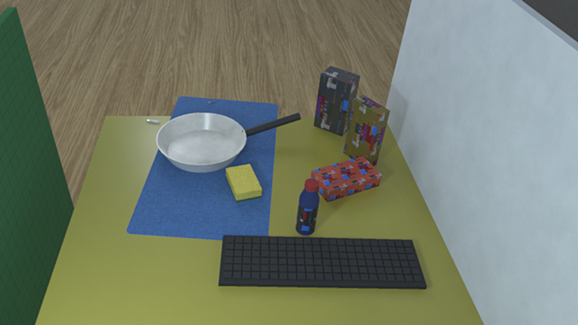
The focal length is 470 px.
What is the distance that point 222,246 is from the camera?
1.025 meters

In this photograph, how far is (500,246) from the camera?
884mm

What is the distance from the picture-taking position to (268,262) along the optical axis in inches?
39.24

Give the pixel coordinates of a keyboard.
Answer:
(319,262)

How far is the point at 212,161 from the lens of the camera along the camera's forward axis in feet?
4.144

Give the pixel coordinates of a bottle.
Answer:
[308,207]

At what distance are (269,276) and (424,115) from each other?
1.897ft

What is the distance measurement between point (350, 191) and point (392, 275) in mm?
269

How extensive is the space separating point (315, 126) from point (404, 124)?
0.869 ft

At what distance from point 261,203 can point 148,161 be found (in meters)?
0.335

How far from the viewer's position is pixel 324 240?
105.7cm

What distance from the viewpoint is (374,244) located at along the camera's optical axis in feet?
3.478

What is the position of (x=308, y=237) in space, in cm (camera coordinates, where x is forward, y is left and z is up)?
(106.5, -4.3, -17.0)

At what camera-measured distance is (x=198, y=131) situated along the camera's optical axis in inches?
53.63

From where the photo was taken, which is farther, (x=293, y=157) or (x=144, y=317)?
(x=293, y=157)

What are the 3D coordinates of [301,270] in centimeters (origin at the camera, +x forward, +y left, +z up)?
(98.8, -2.6, -22.7)

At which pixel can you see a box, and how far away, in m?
(366, 129), 1.240 m

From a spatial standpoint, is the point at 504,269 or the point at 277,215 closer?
the point at 504,269

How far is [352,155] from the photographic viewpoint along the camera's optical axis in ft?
4.325

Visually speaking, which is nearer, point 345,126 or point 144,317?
point 144,317
